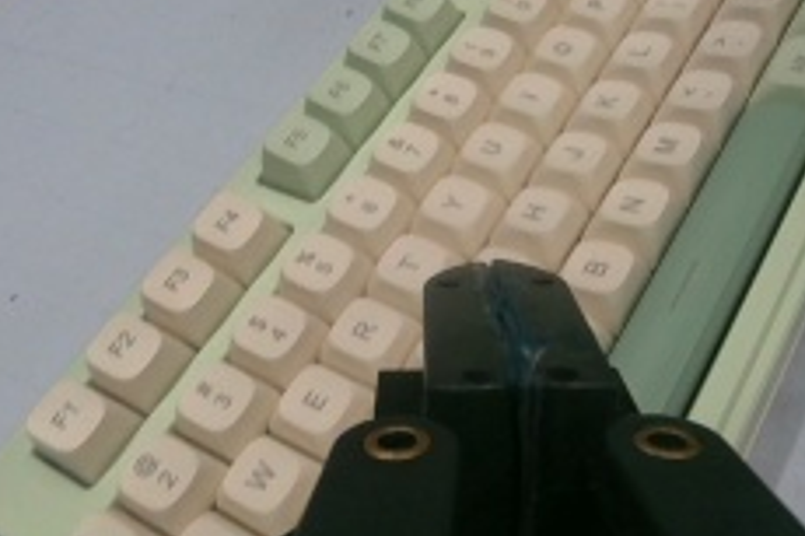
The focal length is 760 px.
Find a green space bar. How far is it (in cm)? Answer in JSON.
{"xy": [698, 285], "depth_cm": 15.3}
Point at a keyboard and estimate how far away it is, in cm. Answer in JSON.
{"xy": [603, 120], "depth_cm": 18.1}
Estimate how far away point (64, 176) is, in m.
0.27
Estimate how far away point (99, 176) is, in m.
0.27
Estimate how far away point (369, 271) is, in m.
0.17
